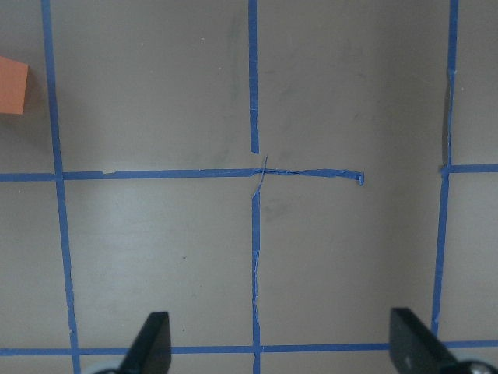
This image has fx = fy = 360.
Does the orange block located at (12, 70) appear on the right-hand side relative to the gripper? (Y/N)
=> N.
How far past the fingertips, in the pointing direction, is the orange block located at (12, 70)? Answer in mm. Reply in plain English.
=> The fingertips would come level with the orange block located at (12, 70) after a forward move of 258 mm.
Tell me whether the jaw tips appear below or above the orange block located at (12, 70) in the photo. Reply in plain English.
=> The jaw tips appear below the orange block located at (12, 70) in the photo.
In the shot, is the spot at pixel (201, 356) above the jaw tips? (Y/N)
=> N.
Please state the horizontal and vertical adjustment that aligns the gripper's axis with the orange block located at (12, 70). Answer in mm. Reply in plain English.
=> To center the orange block located at (12, 70) on the tool axis, the gripper moves 281 mm left and 164 mm up.
